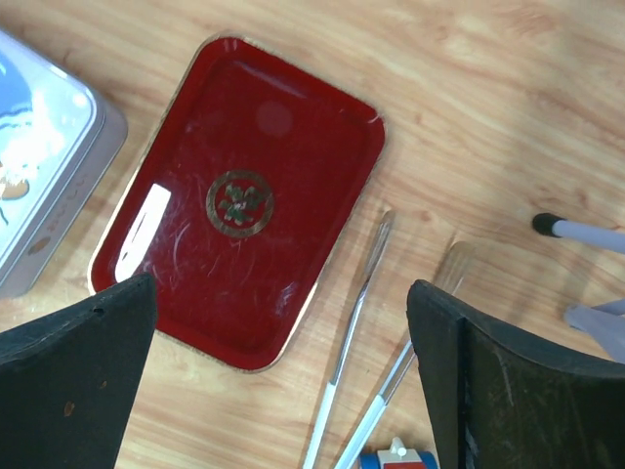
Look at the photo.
remaining stroke from fingertips to the gold emblem near (239, 194) - 16.4 cm
the gold emblem near (239, 194) left/right of gripper - left
